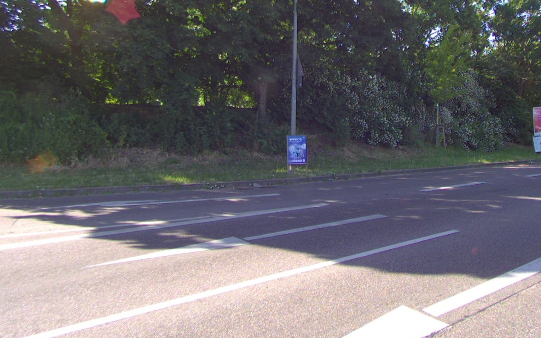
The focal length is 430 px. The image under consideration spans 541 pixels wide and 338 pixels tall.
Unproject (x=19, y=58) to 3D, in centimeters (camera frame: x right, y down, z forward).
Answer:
(-896, -381, 1577)

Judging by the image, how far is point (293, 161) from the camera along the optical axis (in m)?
13.5

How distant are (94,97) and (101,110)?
2.66 m

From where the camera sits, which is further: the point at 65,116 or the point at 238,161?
the point at 238,161

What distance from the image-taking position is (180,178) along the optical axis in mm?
11494

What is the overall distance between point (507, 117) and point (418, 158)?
13252 mm

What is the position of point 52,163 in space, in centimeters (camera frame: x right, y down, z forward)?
(-601, -17, 1243)

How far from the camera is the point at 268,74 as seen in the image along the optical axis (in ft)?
47.9

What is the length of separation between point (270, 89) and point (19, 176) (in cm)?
1100

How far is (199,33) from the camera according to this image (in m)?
13.0

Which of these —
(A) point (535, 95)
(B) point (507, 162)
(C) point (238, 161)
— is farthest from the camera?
(A) point (535, 95)

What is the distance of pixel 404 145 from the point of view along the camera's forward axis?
20.8 m

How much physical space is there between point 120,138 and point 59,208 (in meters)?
5.82

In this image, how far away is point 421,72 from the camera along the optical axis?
80.9ft

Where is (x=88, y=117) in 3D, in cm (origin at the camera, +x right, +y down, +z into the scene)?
(-554, -154, 1351)

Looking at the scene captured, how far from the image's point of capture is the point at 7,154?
1209cm

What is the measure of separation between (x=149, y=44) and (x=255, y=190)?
5064 mm

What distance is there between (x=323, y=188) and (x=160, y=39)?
6.13 m

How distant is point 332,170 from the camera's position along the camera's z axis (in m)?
14.0

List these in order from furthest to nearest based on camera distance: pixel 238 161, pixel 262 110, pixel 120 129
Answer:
1. pixel 262 110
2. pixel 238 161
3. pixel 120 129

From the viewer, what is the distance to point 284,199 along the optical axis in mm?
9346

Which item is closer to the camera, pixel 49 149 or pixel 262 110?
pixel 49 149

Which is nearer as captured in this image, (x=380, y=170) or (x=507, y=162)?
(x=380, y=170)
